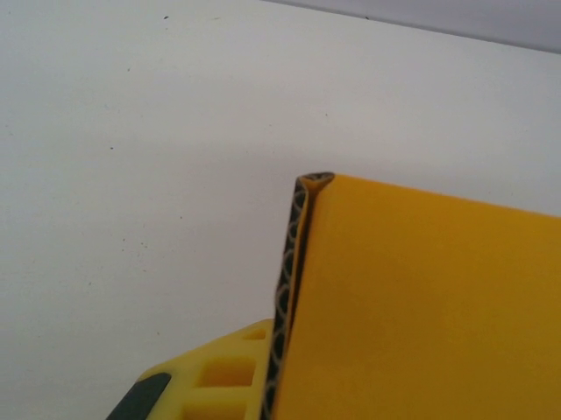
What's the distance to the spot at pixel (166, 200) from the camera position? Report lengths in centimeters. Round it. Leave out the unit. 21
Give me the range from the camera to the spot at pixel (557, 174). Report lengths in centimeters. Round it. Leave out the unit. 34
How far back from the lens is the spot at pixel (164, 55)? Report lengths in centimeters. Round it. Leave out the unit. 27
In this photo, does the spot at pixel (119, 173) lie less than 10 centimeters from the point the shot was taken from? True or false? false
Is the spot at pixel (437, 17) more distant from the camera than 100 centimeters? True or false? false
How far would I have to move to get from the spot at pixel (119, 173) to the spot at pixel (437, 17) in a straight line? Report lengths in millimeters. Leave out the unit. 434
